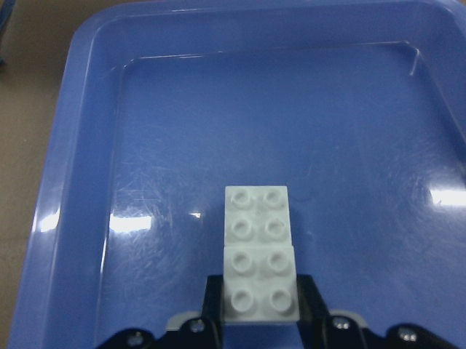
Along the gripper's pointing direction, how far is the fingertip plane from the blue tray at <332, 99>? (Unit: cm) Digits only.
8.0
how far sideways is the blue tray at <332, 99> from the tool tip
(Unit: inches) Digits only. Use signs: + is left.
-2.1
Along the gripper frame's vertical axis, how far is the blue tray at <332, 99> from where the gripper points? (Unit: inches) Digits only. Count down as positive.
-3.9
